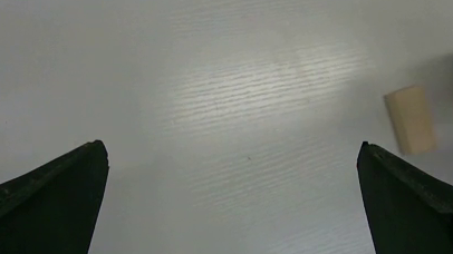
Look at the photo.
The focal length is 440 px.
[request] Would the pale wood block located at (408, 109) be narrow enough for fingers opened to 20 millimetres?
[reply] No
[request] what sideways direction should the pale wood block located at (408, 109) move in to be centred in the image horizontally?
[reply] Left
